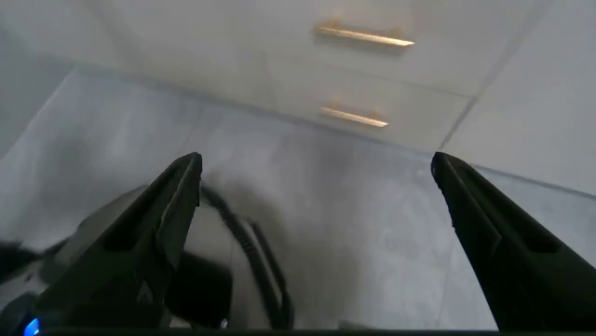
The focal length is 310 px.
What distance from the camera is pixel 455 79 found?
51.5 cm

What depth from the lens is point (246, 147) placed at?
34.55 inches

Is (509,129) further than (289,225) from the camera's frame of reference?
No

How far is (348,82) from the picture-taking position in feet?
2.00

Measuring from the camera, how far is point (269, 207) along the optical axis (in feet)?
2.61

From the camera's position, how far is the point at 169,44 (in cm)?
69.6

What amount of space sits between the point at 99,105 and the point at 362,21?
0.96m

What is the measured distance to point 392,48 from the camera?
0.50m

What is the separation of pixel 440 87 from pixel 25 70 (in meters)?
1.20

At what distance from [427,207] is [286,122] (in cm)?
44.4

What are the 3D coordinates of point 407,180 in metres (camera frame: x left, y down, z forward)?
(-0.282, 0.036, 0.776)

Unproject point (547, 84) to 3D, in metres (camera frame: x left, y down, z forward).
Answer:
(-0.386, -0.126, 0.466)

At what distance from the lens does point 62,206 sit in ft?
2.97

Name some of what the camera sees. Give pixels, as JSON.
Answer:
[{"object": "black cable", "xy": [251, 257]}]

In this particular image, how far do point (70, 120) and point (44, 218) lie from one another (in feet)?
1.11

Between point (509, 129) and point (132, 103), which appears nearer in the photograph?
point (509, 129)

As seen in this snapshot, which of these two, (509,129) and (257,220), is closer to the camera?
(509,129)

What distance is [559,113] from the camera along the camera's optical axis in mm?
510
